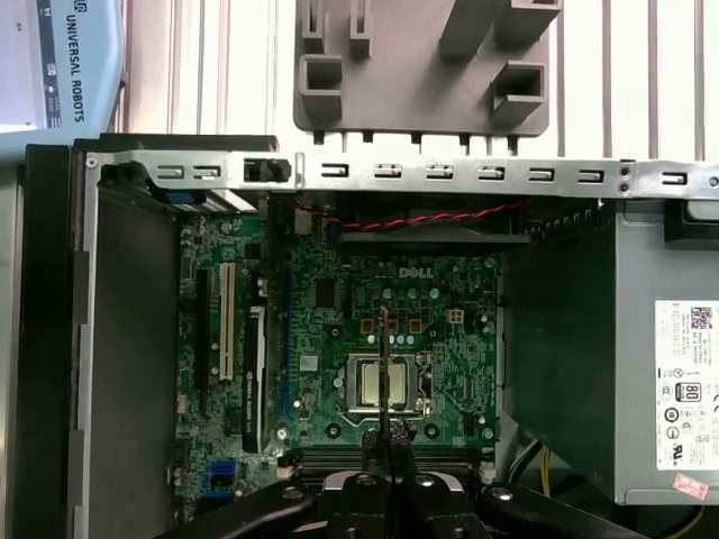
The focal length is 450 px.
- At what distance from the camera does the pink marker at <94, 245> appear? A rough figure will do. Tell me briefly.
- This photo doesn't show any pink marker.
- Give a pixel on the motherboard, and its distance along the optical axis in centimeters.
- <338, 326>, 34 centimetres
